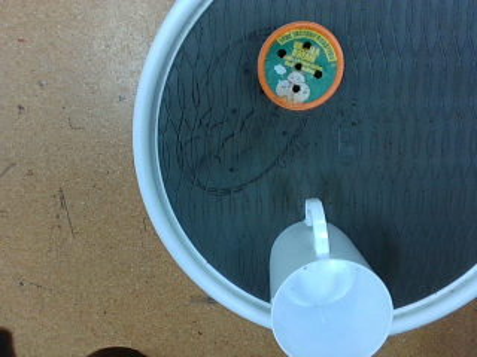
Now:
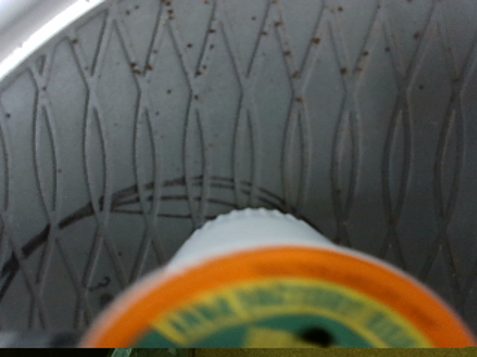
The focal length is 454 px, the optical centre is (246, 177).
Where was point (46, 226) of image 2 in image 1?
[228, 47]
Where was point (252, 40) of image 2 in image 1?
out of view
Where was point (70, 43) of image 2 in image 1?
out of view
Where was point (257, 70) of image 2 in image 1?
out of view
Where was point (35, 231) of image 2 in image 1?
[224, 48]
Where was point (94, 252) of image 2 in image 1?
[243, 54]
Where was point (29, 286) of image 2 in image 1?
[222, 68]
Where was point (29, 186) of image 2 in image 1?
[223, 33]
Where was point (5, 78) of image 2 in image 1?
out of view
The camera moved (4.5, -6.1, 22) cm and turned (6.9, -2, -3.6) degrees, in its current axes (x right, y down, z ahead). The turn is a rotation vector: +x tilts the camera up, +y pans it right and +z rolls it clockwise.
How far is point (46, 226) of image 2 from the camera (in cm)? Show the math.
In image 1: (228, 47)
Lens distortion: small
Corrected for the turn = (228, 47) rotated by (-6.9, 2, 3.6) degrees = (250, 104)
Shift in x = 250 - 46 = 204 px
Pixels from centre = 250 - 246 = 4 px
Depth = (focal length * move right - pixels from centre * move ahead) / shift = (454 * 4.5 - 4 * 22) / 204 = (2043 - 88) / 204 = 1955 / 204 = 9.6 cm
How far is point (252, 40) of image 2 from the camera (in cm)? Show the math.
In image 1: out of view, so can't triangulate
Depth by eye ≈ 8.6 cm
